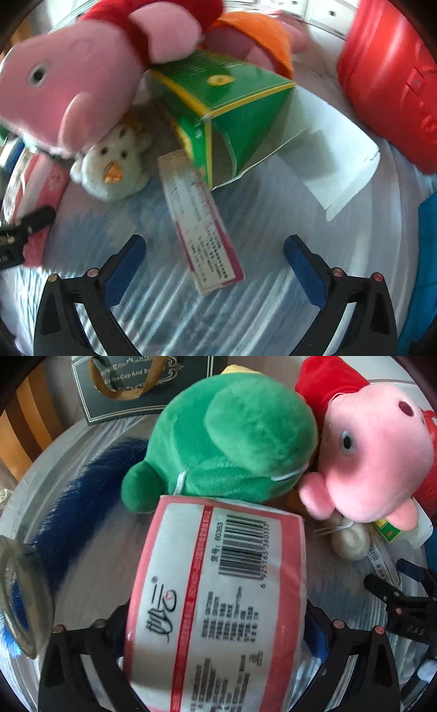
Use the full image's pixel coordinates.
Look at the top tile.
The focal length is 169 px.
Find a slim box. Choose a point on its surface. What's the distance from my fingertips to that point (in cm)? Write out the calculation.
Where the fingertips would meet: pixel (216, 233), depth ≈ 12.9 cm
Slim box: pixel (202, 222), depth ≈ 11.0 cm
Forward = object depth - fingertip depth = 11.0 - 12.9 = -1.9 cm
Right of the fingertips ≈ -1.0 cm
Down from the fingertips ≈ -1.3 cm
Total distance = sqrt(forward^2 + right^2 + down^2) = sqrt((-1.9)^2 + (-1.0)^2 + (-1.3)^2) = 2.5 cm
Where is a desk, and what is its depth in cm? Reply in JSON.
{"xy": [272, 233], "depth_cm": 11.4}
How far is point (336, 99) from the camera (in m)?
0.184
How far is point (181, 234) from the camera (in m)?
0.109
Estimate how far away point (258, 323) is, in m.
0.087
